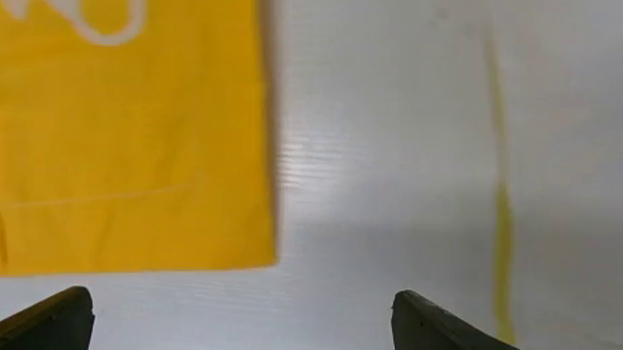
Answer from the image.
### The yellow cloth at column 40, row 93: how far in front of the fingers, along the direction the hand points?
Something like 7.0 inches.

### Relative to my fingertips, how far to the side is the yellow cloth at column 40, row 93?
Probably 4.9 inches left.

